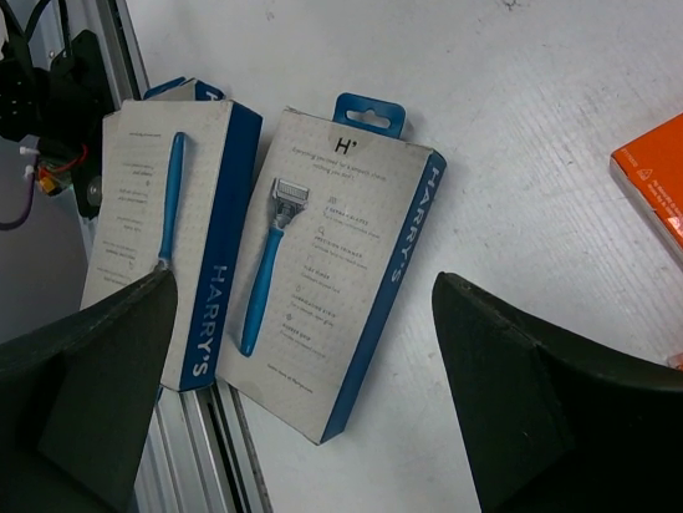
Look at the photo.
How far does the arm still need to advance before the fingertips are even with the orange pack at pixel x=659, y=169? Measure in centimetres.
8 centimetres
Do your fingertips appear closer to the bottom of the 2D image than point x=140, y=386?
no
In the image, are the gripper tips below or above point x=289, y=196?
below
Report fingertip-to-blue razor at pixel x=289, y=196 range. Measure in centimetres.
18 centimetres
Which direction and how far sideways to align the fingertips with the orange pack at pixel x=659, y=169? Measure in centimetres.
17 centimetres right
